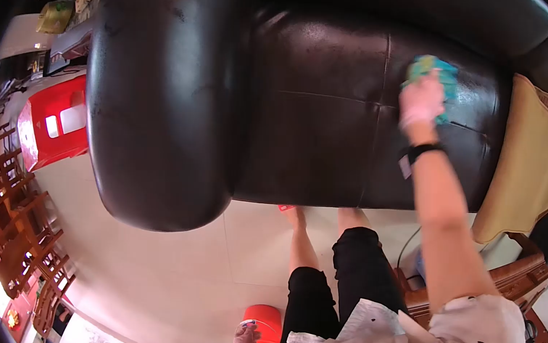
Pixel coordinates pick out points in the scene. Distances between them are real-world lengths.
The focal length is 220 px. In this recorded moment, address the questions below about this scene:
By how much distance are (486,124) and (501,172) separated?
159mm

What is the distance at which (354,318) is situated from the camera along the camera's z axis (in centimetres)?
38.7

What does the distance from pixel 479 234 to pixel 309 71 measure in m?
0.762

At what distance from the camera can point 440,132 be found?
0.437m

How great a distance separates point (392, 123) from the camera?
47.4 centimetres

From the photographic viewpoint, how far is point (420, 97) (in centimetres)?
37.3

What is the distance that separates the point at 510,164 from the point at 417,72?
1.452 ft

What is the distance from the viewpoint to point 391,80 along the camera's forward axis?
43.5 centimetres

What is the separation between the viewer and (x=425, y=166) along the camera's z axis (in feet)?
1.084

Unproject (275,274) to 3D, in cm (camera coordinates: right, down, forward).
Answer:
(-0.5, 56.8, 115.8)

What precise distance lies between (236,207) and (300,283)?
1.552 feet

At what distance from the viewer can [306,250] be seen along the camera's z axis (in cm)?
79.0

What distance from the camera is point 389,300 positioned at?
38.6 centimetres

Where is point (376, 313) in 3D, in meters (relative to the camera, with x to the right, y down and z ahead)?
(0.212, 0.310, 0.375)

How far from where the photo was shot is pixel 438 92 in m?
0.372

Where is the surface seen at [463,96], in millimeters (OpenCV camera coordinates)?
(477, -207, 401)
